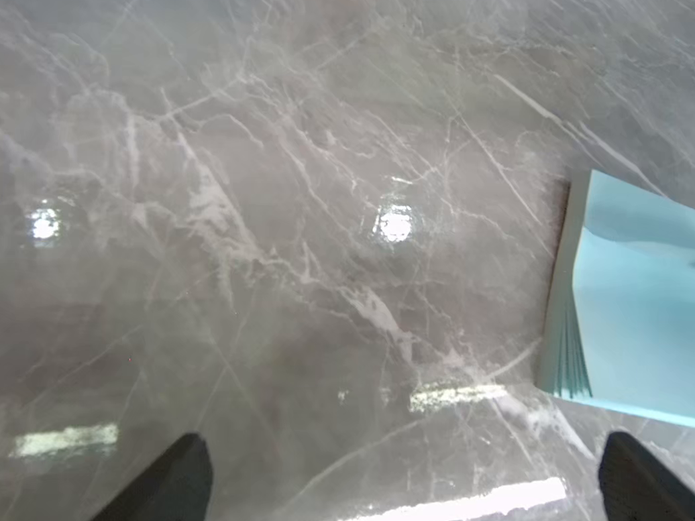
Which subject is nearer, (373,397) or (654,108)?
(373,397)

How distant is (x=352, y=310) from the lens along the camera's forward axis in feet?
0.485

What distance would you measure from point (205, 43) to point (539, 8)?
129 millimetres

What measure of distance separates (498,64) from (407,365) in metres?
0.110

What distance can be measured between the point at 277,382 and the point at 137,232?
2.24 inches

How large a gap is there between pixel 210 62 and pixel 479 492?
157 millimetres

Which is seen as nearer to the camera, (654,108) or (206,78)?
(206,78)

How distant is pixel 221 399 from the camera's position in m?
0.140

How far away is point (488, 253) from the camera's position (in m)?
0.158

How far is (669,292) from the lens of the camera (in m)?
0.158

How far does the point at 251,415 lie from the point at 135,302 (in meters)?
0.044

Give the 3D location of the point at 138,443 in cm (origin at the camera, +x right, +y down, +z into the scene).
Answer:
(-5.4, 4.4, 13.6)

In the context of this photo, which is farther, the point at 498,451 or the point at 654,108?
the point at 654,108

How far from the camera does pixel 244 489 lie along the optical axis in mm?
141

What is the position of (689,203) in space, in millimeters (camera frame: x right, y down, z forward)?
(150, -23, 177)

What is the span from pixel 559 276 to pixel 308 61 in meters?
0.114

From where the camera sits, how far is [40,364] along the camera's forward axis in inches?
5.21

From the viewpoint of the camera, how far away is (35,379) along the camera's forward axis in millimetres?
132

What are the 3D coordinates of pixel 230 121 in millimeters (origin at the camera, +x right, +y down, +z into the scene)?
(-36, -41, 143)

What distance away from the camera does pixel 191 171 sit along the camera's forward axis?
0.140 metres

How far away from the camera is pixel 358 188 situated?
0.491 ft
